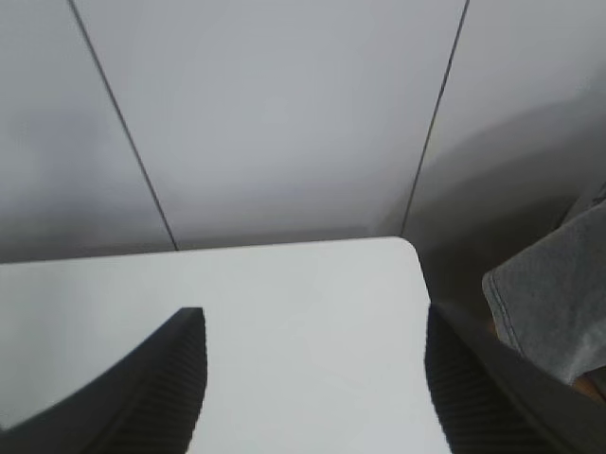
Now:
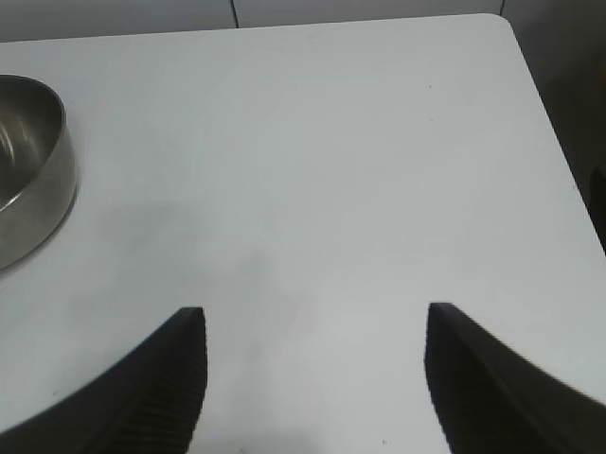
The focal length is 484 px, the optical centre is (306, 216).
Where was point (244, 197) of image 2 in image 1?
out of view
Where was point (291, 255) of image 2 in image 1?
out of view
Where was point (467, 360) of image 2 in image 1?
on the gripper
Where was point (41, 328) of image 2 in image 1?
out of view
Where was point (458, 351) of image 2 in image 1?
on the gripper
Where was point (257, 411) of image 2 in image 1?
out of view
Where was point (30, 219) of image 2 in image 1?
out of view
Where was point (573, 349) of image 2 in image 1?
out of view
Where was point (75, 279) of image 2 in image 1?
out of view
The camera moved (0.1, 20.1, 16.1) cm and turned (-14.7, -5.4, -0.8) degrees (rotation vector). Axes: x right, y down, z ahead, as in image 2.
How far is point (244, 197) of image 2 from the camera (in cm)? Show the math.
Match in image 1: out of view, so can't triangulate
Depth ~ 45.9 cm
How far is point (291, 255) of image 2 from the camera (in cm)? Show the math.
Match in image 1: out of view, so can't triangulate
Depth ~ 41.5 cm
